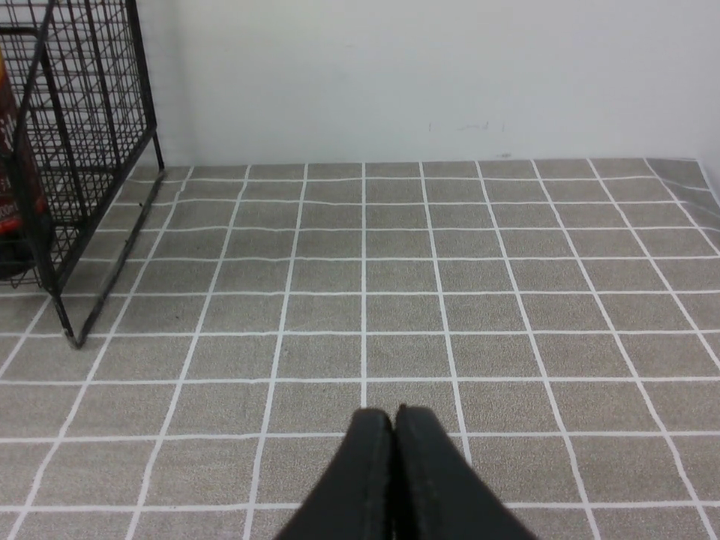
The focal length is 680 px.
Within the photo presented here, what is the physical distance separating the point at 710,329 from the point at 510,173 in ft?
0.716

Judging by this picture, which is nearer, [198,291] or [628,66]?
[198,291]

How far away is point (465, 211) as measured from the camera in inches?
20.06

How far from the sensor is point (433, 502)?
83 mm

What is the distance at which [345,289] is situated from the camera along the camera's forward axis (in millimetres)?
427

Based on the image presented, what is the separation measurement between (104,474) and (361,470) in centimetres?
25.3

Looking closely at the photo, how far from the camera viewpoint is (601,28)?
516mm

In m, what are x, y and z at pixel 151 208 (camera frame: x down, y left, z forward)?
(-0.046, 0.157, 0.516)

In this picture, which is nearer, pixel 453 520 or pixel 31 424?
pixel 453 520

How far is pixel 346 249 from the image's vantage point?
0.465m

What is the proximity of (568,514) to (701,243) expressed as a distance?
0.265 m

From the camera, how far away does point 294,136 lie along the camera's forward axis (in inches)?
22.45

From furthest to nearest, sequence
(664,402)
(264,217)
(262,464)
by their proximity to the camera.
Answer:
1. (264,217)
2. (664,402)
3. (262,464)

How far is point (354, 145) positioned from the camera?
1.879 feet

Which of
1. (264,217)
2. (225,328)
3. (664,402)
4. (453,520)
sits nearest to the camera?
(453,520)

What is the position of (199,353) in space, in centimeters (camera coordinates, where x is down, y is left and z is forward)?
(4.6, 8.9, 37.6)

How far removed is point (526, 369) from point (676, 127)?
31.0 cm

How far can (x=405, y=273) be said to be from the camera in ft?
1.448

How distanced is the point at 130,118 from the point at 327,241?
0.188 m

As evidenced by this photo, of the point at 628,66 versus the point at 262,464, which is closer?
the point at 262,464

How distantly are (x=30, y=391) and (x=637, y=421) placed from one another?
12.03 inches

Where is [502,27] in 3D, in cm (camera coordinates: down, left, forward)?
(-18.3, -10.7, 51.7)

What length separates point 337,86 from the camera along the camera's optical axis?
0.545 m
